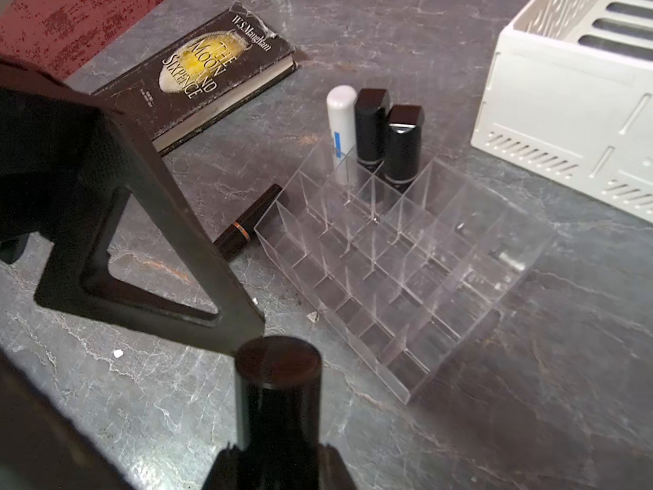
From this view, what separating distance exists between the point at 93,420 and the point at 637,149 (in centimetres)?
39.0

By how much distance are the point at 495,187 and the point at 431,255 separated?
0.241 feet

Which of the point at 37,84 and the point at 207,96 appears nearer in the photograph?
the point at 37,84

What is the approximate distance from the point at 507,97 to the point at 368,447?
0.23m

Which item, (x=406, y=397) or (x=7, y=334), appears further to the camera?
(x=7, y=334)

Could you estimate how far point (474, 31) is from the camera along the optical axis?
0.39m

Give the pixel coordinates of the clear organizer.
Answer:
(405,285)

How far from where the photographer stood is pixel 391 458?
0.692 ft

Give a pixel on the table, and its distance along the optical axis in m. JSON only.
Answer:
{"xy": [543, 423], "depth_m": 0.215}

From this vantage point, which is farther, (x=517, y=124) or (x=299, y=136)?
(x=299, y=136)

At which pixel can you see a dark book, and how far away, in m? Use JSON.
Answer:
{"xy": [207, 73], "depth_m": 0.393}

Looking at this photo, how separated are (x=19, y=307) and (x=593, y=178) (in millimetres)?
470

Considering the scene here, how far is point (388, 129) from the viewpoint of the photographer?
205mm

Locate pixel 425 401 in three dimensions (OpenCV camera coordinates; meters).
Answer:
(0.058, 0.089, 0.225)

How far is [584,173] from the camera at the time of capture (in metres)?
0.27

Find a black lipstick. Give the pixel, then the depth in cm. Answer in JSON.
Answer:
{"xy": [279, 395], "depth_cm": 7.1}

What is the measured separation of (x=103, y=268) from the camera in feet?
0.38

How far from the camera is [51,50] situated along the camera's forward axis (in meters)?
0.49

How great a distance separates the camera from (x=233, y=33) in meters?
0.43

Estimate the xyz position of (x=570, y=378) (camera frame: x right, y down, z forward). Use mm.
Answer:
(137, 72, 225)

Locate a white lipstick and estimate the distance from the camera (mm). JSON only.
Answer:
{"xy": [340, 117], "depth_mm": 232}

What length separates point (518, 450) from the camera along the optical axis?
0.21 m
